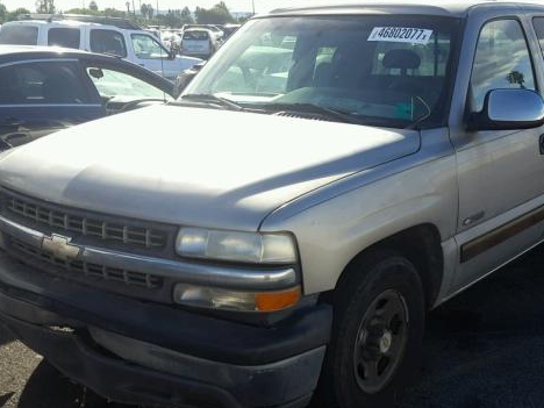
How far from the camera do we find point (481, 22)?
4.08 metres

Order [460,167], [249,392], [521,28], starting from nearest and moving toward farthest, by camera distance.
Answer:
[249,392] → [460,167] → [521,28]

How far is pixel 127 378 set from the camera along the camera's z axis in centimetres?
290

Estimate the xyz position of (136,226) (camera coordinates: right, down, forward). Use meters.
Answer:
(-0.50, 0.08, 2.90)

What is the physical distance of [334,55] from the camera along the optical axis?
13.6 feet

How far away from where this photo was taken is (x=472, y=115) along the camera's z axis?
3783 mm

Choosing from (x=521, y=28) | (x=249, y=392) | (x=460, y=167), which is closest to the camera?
(x=249, y=392)

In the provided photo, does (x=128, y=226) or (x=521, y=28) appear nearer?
(x=128, y=226)

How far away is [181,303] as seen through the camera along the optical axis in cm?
285

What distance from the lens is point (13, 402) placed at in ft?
12.3

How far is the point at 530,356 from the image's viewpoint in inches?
167

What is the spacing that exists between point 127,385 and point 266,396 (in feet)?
1.76

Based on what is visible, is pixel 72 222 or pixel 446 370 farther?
pixel 446 370

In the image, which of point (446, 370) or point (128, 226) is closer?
point (128, 226)

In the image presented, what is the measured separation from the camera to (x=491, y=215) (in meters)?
4.06

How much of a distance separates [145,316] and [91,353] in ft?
0.95

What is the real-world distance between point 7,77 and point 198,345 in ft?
13.2

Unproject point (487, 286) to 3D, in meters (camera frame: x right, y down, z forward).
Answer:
(1.53, 0.58, 5.42)

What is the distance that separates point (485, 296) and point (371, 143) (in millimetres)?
2268

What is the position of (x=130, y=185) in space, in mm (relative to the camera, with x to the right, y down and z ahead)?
(-537, -70, 2996)

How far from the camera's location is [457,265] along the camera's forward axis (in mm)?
3850

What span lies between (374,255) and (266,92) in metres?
1.31

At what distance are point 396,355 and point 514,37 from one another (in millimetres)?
2024
